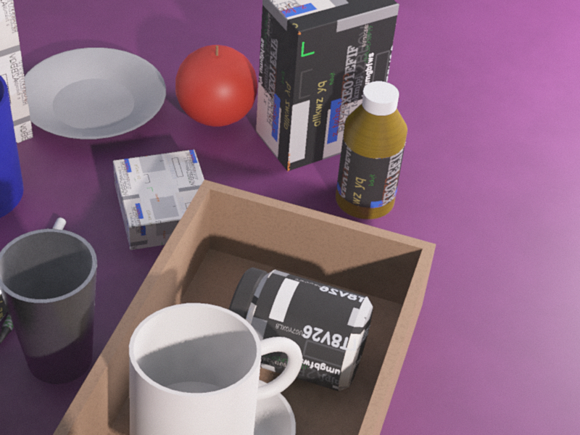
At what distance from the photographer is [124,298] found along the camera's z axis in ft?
2.93

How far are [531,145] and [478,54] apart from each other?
15.3 cm

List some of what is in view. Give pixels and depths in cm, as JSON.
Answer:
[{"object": "plate", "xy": [93, 93], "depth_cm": 107.7}, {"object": "box", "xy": [318, 71], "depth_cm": 94.7}]

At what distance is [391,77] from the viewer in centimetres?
113.2

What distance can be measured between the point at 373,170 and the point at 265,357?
0.708 ft

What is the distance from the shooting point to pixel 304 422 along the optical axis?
32.02 inches

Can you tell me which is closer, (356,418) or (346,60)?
(356,418)

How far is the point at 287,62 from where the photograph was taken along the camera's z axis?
3.088 ft

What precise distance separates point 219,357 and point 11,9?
37.1 cm

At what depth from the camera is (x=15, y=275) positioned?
2.611 ft

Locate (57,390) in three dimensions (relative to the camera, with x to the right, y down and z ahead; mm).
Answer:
(-180, 134, 824)

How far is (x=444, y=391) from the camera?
845mm

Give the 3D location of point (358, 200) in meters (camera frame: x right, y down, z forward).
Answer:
(0.062, -0.015, 0.963)

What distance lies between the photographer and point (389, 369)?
2.506ft

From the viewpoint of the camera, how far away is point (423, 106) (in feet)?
3.61

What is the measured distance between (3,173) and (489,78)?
20.51 inches

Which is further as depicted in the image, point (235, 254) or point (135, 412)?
point (235, 254)

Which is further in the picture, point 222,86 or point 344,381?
point 222,86
